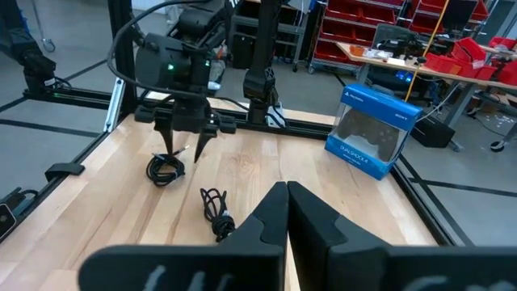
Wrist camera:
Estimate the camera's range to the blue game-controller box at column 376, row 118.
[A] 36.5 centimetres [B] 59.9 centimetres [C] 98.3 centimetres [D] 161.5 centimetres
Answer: B
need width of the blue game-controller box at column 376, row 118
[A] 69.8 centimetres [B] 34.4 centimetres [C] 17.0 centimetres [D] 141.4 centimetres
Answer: C
